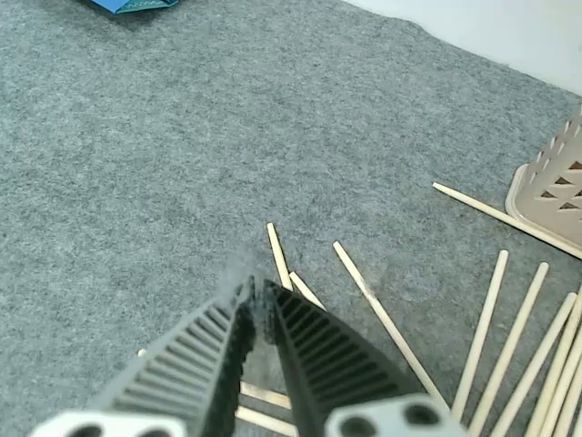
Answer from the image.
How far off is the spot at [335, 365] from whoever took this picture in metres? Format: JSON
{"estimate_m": 0.092}
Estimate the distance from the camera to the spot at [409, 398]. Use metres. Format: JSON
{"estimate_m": 0.078}
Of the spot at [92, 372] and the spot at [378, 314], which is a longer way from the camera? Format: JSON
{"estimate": "spot at [378, 314]"}
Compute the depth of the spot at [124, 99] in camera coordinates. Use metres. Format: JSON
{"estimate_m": 0.328}
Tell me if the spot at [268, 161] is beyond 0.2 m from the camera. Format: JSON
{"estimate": true}
